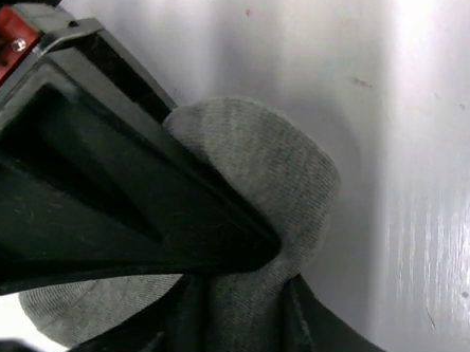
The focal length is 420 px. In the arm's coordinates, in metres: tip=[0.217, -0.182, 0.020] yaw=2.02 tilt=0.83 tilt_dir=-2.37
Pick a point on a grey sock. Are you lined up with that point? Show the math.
Grey sock: at (274, 166)
Where the gripper would land if lowered straight down: (248, 276)
Error right in the picture ≈ 0.016 m
Error up in the picture ≈ 0.038 m
Picture right, in the arm's axes = (cos(yaw), sin(yaw)) = (cos(2.02), sin(2.02)) = (-0.434, 0.901)
Picture up, in the arm's axes = (-sin(yaw), cos(yaw)) = (-0.901, -0.434)
Move = error right * picture right + error up * picture up = 0.016 * (-0.434, 0.901) + 0.038 * (-0.901, -0.434) = (-0.041, -0.002) m
Target = tip + move = (0.217, -0.182) + (-0.041, -0.002) = (0.176, -0.184) m
Distance to move = sqrt((-0.041)^2 + (-0.002)^2) = 0.041 m
Lined up (within 0.02 m)? 0.041 >= 0.02, so no
